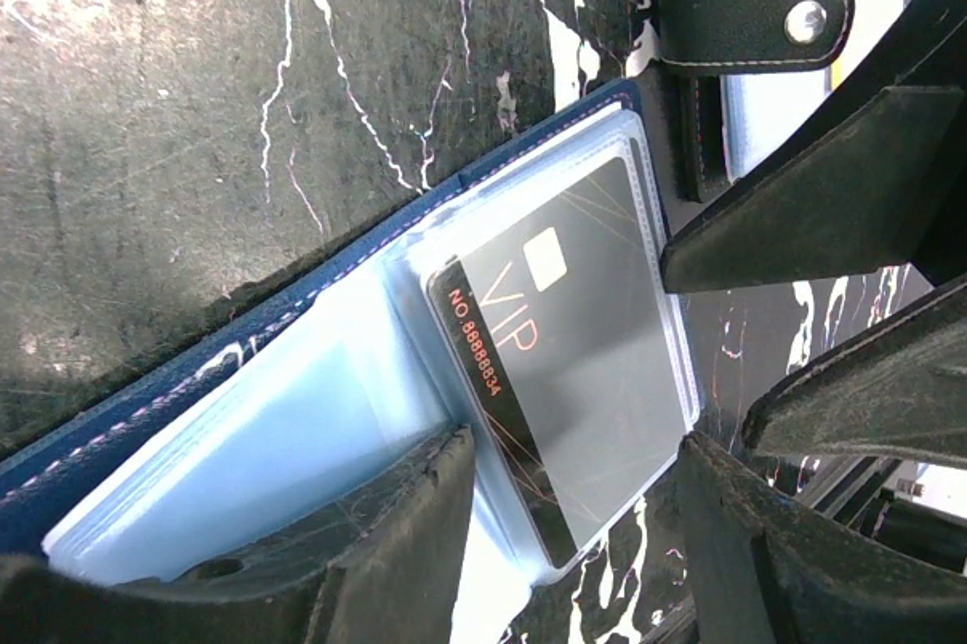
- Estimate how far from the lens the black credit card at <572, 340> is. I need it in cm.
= 15.3
